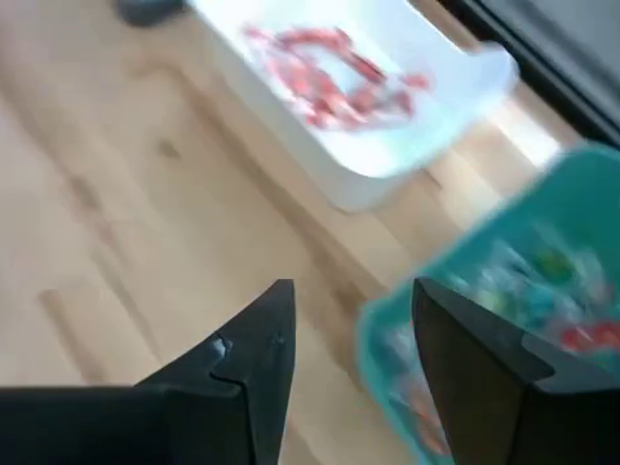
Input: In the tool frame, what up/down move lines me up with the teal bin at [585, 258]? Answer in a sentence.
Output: Move 6.7 cm down.
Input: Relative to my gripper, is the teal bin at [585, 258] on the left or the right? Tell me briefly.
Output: My answer: right.
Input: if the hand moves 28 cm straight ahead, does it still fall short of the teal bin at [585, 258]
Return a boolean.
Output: false
